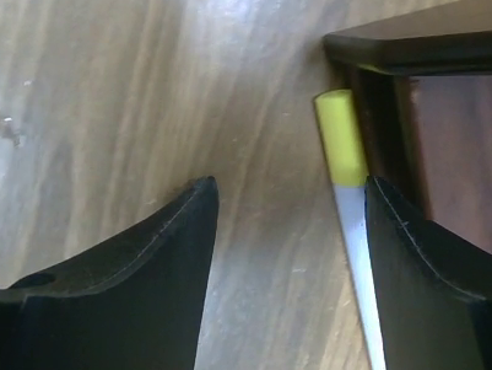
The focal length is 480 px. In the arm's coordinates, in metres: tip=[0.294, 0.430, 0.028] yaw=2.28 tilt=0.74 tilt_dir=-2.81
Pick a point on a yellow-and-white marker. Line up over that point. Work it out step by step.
Yellow-and-white marker: at (345, 155)
Spot straight below the gripper: (278, 176)
Offset right in the picture ~ 0.020 m
Offset up in the picture ~ 0.008 m
Picture right, in the arm's axes = (cos(yaw), sin(yaw)) = (cos(2.28), sin(2.28)) = (-0.651, 0.759)
Picture up, in the arm's axes = (-sin(yaw), cos(yaw)) = (-0.759, -0.651)
Move = offset right * picture right + offset up * picture up = 0.020 * (-0.651, 0.759) + 0.008 * (-0.759, -0.651) = (-0.019, 0.010) m
Goal = tip + move = (0.294, 0.430) + (-0.019, 0.010) = (0.275, 0.440) m
Length of the move = sqrt((-0.019)**2 + 0.010**2) = 0.021 m
Lined up before the move (within 0.02 m)? 0.021 >= 0.02, so no
